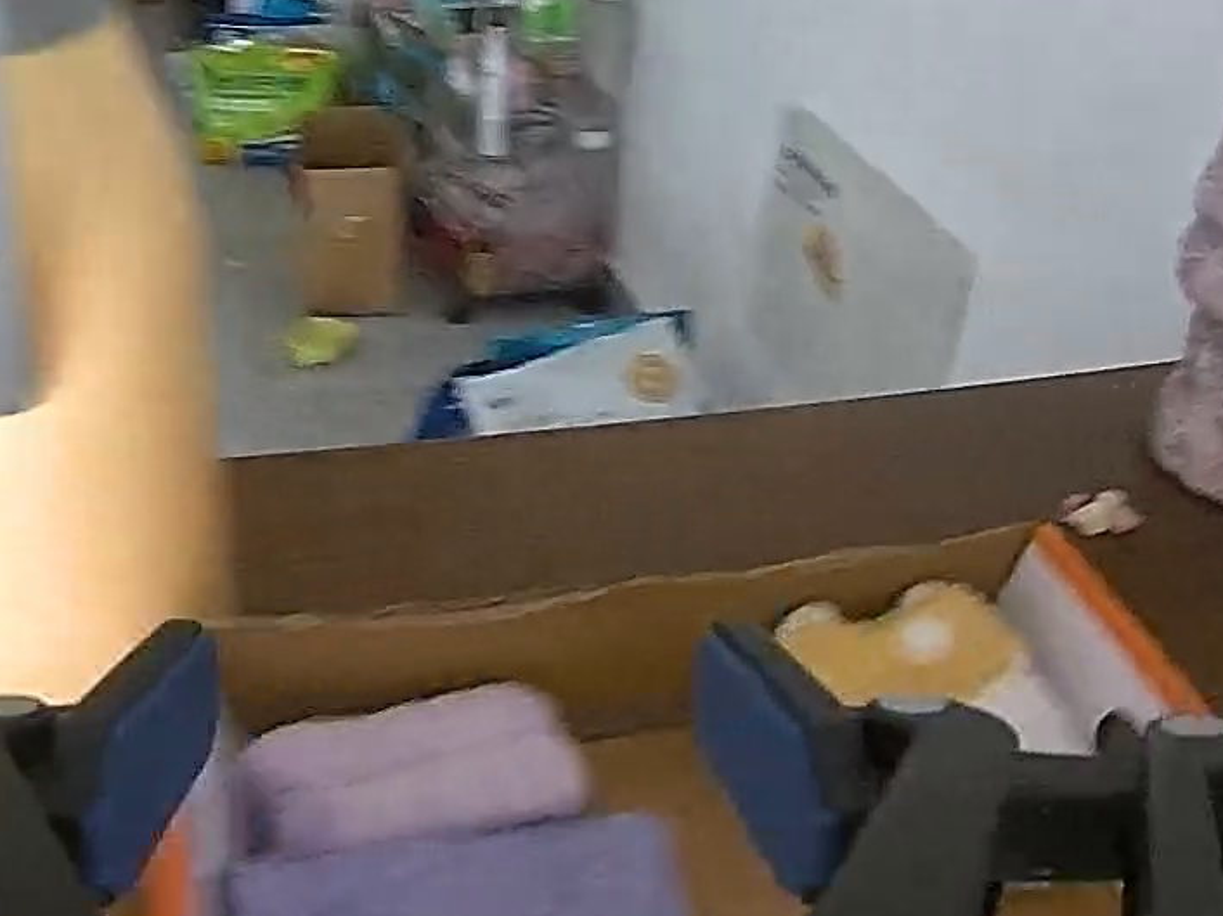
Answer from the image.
Is a gripper opening of 2.9 inches too small to fit around the cardboard box at (349,174)? Yes or no?
yes

If the robot picked up the lilac towel at (570,908), would it need to carry it left or right to reach the cardboard box at (349,174)?
left

If a person carried the lilac towel at (570,908) to the cardboard box at (349,174), would they be moving it farther from the camera or closer to the camera?
farther

With the cardboard box at (349,174) as the fixed target, is the lilac towel at (570,908) moved down or up in the image?
up

